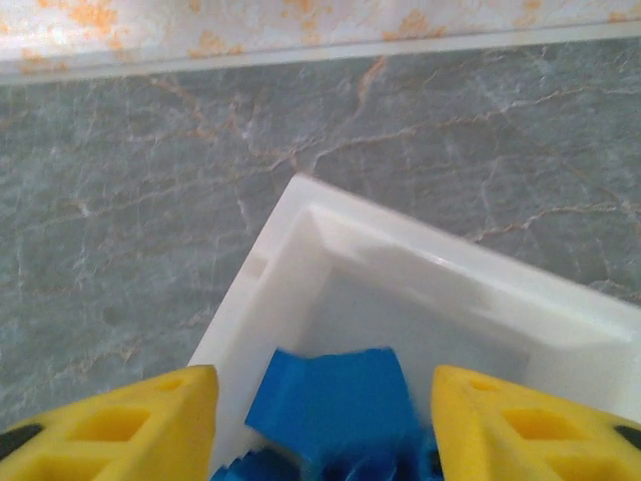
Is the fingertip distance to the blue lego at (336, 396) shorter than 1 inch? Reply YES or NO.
NO
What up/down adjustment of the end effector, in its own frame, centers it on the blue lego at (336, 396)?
4.9 cm down
